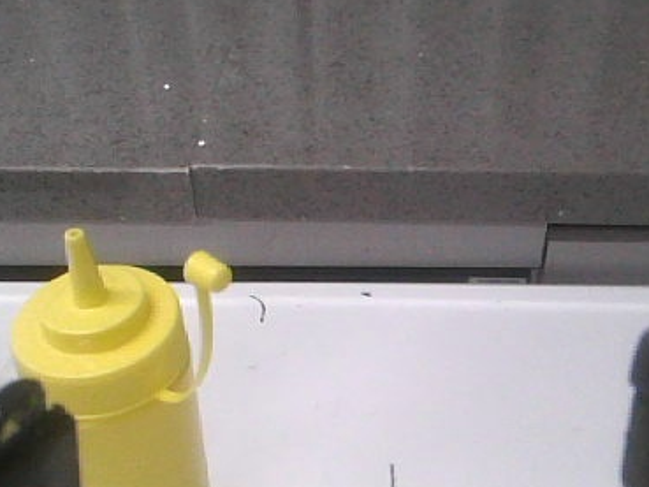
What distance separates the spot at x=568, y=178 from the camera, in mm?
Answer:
516
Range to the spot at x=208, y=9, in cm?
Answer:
72.1
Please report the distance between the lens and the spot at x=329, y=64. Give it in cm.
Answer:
63.5
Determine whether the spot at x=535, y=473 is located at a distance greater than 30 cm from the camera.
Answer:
yes
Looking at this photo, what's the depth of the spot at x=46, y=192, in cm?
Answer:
53.7
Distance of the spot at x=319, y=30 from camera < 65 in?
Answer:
yes
